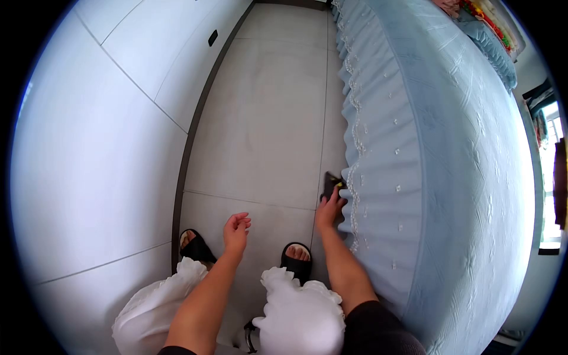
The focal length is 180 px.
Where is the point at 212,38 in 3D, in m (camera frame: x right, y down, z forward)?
(-0.283, -0.532, 0.459)

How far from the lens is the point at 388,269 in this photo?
28.7cm

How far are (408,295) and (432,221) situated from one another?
0.14m

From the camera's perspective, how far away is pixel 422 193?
0.25m

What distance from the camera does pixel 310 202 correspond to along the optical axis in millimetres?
654

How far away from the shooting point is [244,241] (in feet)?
1.43

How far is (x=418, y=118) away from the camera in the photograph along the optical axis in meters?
0.27

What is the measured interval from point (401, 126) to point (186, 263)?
0.60m

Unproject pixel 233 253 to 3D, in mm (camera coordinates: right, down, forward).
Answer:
(-129, 158, 382)

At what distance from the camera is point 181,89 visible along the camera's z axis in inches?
15.99

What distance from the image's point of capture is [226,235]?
1.401 ft

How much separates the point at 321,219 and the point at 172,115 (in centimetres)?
53.7

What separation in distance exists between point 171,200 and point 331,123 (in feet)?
2.08

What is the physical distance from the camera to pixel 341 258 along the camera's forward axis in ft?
1.24

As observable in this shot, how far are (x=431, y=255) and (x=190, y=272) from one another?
19.92 inches

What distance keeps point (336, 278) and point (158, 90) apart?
599 millimetres

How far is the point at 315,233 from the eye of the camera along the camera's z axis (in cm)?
61.8

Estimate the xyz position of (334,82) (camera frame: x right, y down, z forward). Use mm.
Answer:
(194, -450, 698)
